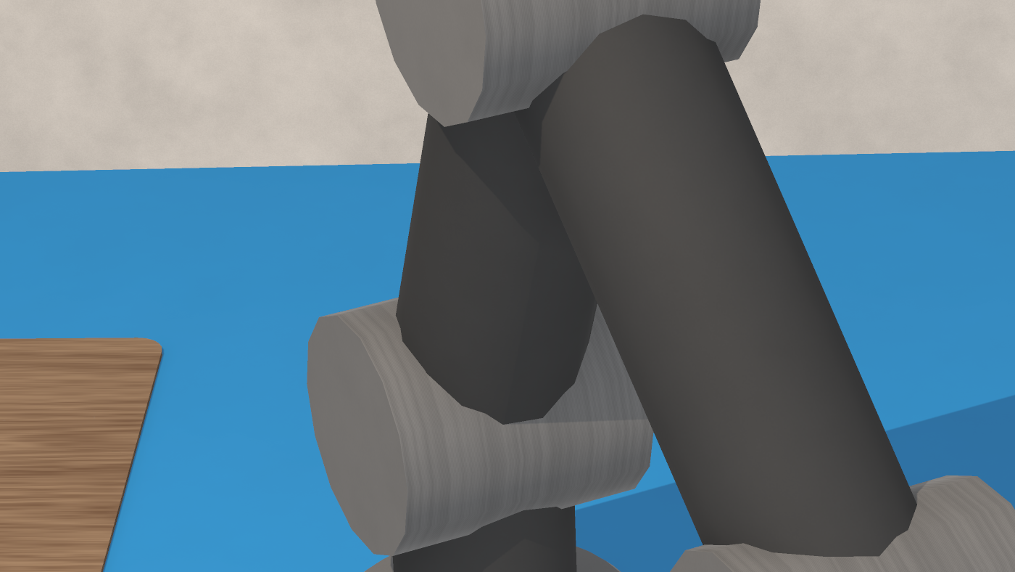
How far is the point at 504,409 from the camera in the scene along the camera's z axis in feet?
5.170

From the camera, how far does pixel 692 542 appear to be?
1.798 metres

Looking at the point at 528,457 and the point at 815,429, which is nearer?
the point at 815,429

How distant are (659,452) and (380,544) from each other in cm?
29.3

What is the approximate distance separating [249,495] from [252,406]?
0.300 feet

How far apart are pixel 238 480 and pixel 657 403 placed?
0.485 metres

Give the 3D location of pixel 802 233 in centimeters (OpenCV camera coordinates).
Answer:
(16.6, -3.0, 209.0)

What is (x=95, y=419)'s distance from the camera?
75.63 inches

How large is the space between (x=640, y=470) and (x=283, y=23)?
0.705 metres

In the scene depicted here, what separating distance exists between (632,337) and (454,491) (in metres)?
0.189

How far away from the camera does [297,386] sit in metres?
1.951

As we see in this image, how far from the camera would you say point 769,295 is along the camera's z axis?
140.8cm

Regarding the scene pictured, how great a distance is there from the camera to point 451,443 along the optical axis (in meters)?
1.575

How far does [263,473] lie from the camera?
1872 millimetres

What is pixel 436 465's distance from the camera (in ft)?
5.163

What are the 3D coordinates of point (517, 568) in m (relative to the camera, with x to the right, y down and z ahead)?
(0.004, 0.124, 1.630)

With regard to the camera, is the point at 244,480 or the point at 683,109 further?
the point at 244,480

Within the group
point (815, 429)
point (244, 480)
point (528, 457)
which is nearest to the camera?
point (815, 429)

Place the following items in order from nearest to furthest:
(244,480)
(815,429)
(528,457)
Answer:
(815,429) < (528,457) < (244,480)

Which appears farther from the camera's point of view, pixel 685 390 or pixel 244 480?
pixel 244 480

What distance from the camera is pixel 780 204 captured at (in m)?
1.430

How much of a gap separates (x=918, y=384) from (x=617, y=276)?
544 mm

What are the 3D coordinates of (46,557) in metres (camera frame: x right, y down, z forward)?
(-0.224, 0.132, 1.801)
